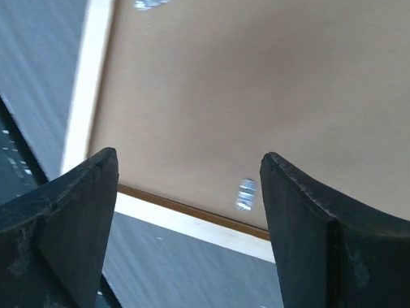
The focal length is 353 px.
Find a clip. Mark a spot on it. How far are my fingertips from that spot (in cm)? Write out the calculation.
Where the fingertips would meet: pixel (188, 160), depth ~ 14.9 cm
Clip: pixel (246, 195), depth ~ 23.4 cm
Forward = object depth - fingertip depth = 23.4 - 14.9 = 8.5 cm
Right of the fingertips ~ 3.7 cm
Down from the fingertips ~ 3.4 cm
Distance = sqrt(forward**2 + right**2 + down**2) = sqrt(8.5**2 + 3.7**2 + 3.4**2) = 9.9 cm
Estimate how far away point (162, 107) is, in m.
0.229
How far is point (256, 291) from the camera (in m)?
0.254
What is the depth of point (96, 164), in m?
0.124
